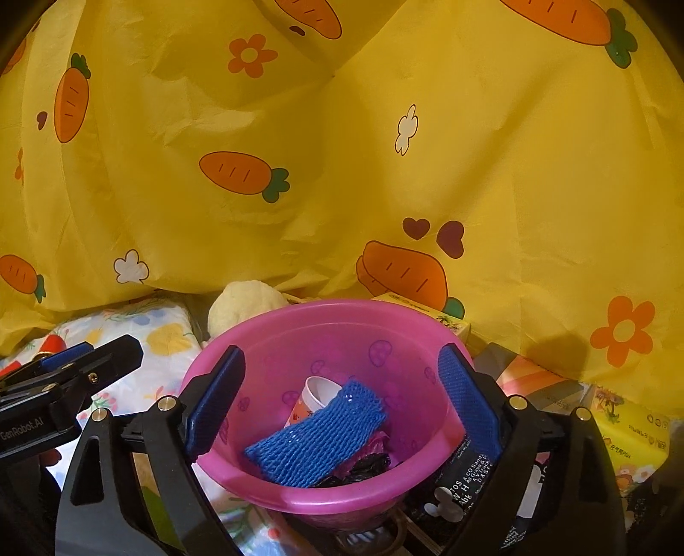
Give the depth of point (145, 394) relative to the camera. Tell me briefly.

Point (145, 394) is at a depth of 23.3 cm.

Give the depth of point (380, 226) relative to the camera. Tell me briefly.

Point (380, 226) is at a depth of 37.6 cm.

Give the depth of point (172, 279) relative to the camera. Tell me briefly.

Point (172, 279) is at a depth of 38.6 cm.

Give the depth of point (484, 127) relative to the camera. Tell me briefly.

Point (484, 127) is at a depth of 21.6 cm.

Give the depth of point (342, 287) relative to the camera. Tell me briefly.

Point (342, 287) is at a depth of 49.5 cm.

